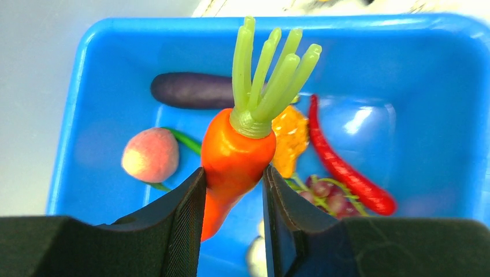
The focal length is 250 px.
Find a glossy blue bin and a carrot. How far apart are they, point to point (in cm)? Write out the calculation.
Glossy blue bin: pixel (398, 80), depth ≈ 24.4 cm
Carrot: pixel (238, 141), depth ≈ 12.3 cm
Offset in the image plane ≈ 16.5 cm
Depth offset = 24.4 − 12.3 = 12.1 cm
Straight-line distance = √(offset in the image plane² + depth offset²) = √(16.5² + 12.1²) = 20.5 cm
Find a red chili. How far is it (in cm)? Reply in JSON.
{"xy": [377, 199], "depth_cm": 26.1}
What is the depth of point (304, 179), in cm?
30.6
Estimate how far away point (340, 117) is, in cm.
30.4
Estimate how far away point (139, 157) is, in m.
0.307
